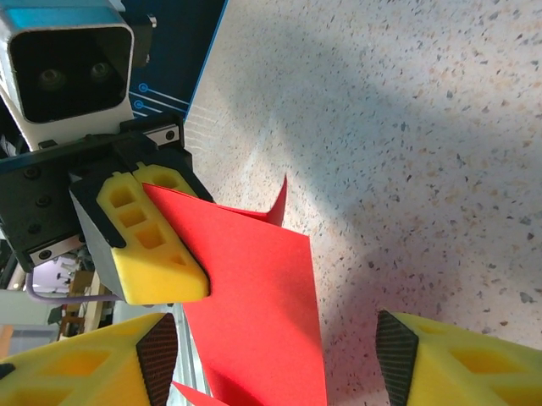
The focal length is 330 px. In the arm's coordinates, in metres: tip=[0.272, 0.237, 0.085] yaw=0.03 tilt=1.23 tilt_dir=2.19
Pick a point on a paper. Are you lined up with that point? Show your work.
Paper: at (262, 296)
Where the gripper would land if lowered vertically: (314, 331)
Gap right in the image ≈ -0.018 m
Gap up in the image ≈ 0.012 m
Image right, in the arm's axes = (cos(yaw), sin(yaw)) = (cos(0.03), sin(0.03)) = (1.000, 0.030)
Image up, in the arm's axes = (-sin(yaw), cos(yaw)) = (-0.030, 1.000)
Move = gap right · image right + gap up · image up = -0.018 · (1.000, 0.030) + 0.012 · (-0.030, 1.000) = (-0.018, 0.011) m
New position = tip + move = (0.272, 0.237) + (-0.018, 0.011) = (0.254, 0.248) m
Length of the move = √((-0.018)² + 0.011²) = 0.021 m
Lined up (within 0.02 m)? 0.021 ≥ 0.02, so no
